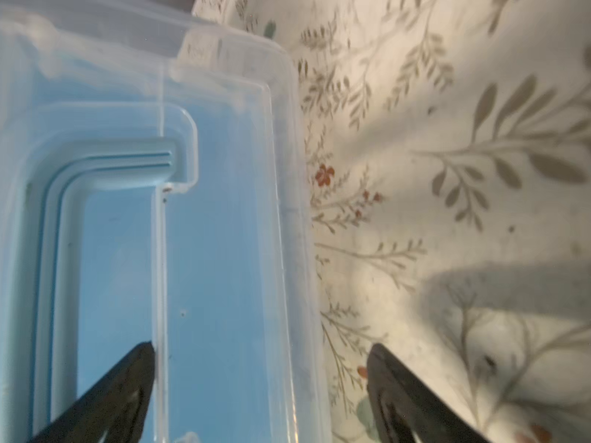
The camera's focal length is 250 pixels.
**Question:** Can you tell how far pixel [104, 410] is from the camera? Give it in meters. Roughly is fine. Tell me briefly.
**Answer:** 0.06m or so.

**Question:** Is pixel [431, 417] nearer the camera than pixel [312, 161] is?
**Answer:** Yes.

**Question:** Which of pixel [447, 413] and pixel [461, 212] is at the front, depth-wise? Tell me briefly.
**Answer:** Should be pixel [447, 413].

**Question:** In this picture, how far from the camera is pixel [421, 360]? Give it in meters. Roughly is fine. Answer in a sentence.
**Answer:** That's 0.11m.

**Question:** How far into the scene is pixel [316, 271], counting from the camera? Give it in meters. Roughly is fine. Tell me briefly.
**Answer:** Roughly 0.16m.

